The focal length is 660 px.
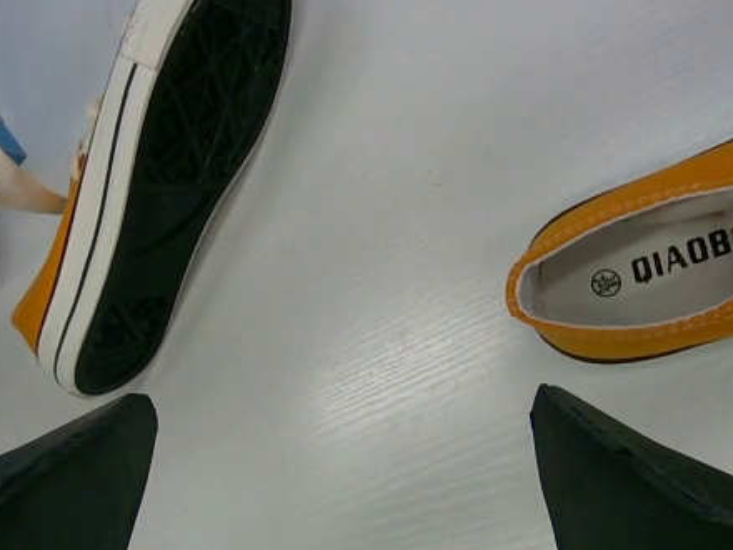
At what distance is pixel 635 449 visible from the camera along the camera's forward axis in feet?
0.333

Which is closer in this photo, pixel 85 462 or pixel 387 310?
pixel 85 462

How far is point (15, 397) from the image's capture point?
413 millimetres

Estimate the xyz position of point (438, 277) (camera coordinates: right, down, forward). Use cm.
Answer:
(3.3, 0.2, 30.3)

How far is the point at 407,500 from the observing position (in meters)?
0.301

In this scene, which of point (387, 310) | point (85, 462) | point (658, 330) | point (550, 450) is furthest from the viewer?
point (387, 310)

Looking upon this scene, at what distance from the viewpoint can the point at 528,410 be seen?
28.2 cm

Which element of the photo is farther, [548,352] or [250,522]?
[250,522]

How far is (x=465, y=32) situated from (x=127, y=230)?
176mm

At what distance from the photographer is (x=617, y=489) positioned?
0.098 metres

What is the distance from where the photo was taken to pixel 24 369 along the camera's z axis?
0.412 metres

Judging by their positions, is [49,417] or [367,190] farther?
[49,417]

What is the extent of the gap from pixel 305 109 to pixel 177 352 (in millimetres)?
148

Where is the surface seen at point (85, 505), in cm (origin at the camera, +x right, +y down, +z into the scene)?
(-4.8, 3.9, 10.9)

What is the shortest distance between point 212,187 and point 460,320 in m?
0.138

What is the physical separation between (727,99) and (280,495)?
0.877 ft

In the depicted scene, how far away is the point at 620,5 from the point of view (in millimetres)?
279

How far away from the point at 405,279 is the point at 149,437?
0.183m

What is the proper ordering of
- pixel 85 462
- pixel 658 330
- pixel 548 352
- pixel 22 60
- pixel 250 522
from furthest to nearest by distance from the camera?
pixel 22 60
pixel 250 522
pixel 548 352
pixel 658 330
pixel 85 462

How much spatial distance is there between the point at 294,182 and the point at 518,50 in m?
0.123

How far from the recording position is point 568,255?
0.257 metres

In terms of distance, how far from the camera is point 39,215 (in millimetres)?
414

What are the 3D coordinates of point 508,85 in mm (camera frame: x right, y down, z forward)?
(63, -83, 296)
